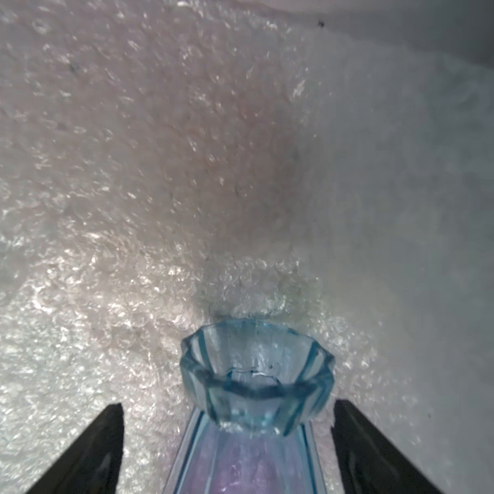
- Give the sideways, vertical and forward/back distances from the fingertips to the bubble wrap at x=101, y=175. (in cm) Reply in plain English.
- Head 5.1 cm left, 6.4 cm up and 5.3 cm forward.
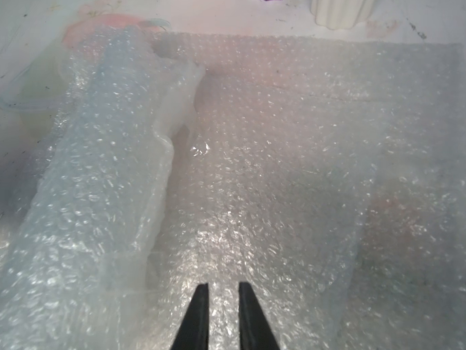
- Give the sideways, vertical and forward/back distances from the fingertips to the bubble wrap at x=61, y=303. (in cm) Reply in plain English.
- Head 8.8 cm left, 3.6 cm down and 1.8 cm forward.
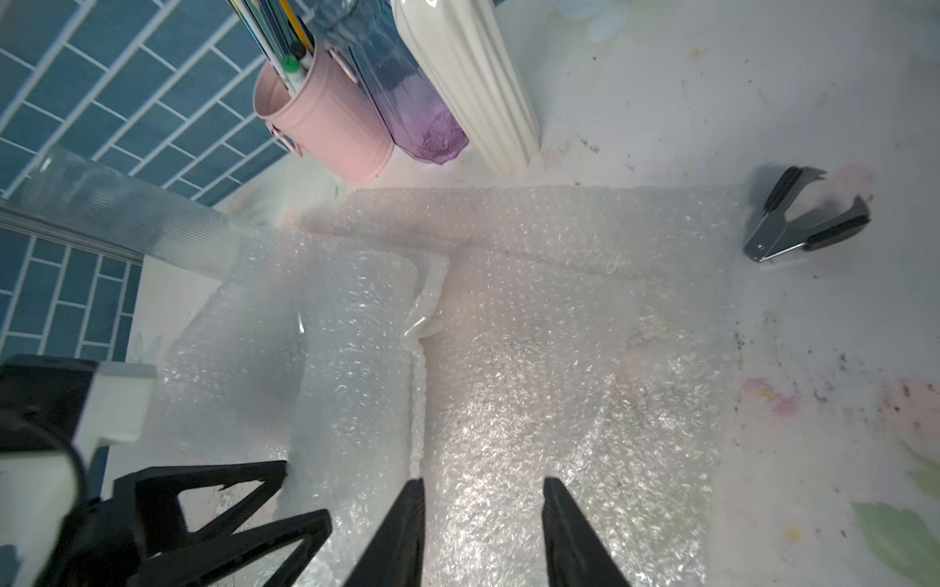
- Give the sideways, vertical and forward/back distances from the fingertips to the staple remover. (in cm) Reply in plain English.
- Head 19.2 cm right, 3.0 cm up and 14.4 cm forward.
